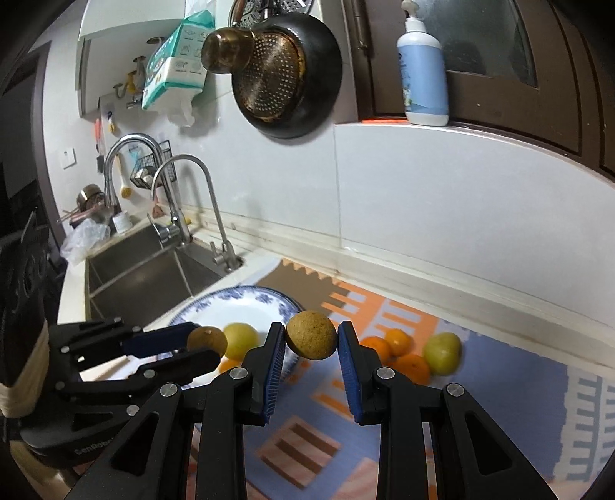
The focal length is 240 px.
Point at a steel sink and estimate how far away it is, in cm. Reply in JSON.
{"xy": [154, 277], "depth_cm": 61.6}
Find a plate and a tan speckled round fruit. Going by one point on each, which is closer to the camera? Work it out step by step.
Plate: pixel (227, 308), depth ≈ 35.5 cm
Tan speckled round fruit: pixel (311, 335), depth ≈ 11.0 cm
Depths: 11.0 < 35.5
Closer: tan speckled round fruit
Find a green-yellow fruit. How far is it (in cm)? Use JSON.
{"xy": [442, 352], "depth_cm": 20.8}
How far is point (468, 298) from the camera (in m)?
0.276
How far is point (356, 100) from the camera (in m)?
0.311
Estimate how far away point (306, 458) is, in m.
0.167
